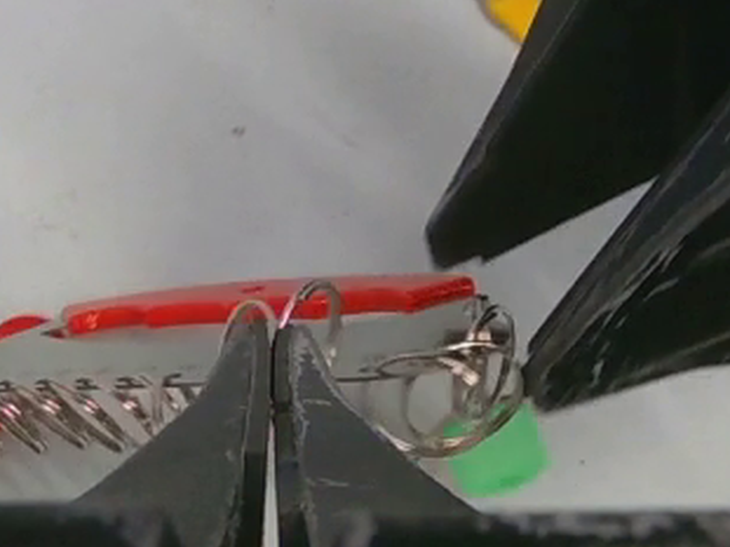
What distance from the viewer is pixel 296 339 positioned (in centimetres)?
13.9

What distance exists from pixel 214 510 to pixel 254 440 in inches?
0.82

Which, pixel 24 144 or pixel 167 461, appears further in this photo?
pixel 24 144

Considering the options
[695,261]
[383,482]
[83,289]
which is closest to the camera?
[383,482]

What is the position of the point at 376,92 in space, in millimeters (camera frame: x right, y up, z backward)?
(4, 63, -319)

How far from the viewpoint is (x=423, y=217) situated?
0.30 meters

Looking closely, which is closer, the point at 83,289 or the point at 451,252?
the point at 451,252

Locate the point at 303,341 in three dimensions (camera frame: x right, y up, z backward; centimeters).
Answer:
(-0.9, -1.0, -13.7)

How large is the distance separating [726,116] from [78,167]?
0.664ft

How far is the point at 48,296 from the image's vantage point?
26.3 centimetres

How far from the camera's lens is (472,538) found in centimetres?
3.5

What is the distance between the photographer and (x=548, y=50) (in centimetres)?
18.7

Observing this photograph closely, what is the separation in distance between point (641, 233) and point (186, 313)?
0.13 meters

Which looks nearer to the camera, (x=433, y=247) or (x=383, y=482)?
(x=383, y=482)

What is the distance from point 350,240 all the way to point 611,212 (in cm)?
8.8

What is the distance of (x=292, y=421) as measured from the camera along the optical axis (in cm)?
10.4

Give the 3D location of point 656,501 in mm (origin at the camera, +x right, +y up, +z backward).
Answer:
(80, -63, -263)

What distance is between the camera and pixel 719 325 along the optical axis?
0.17 m

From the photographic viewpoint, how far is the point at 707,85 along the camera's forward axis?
0.667ft

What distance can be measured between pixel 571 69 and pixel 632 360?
6.2 cm

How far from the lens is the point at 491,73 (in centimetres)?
33.1

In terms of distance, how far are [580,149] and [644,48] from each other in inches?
0.95

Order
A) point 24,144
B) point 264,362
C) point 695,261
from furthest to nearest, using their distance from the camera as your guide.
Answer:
point 24,144 > point 695,261 > point 264,362
